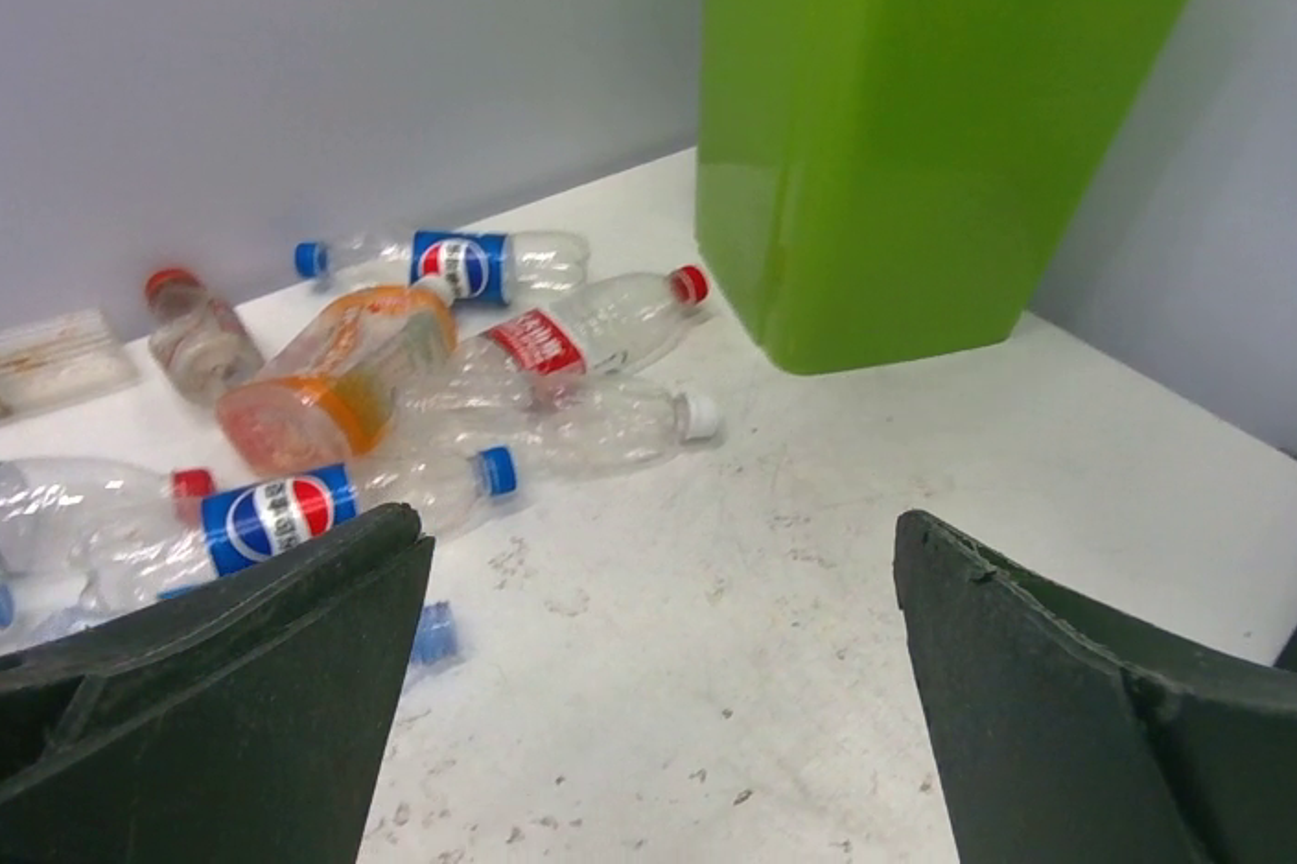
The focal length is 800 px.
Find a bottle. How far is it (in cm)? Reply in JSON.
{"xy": [207, 356], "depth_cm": 52.2}
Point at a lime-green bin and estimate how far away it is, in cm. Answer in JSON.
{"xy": [918, 100], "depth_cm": 47.5}
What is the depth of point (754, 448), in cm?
57.4
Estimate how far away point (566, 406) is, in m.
0.546
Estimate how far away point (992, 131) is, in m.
0.510
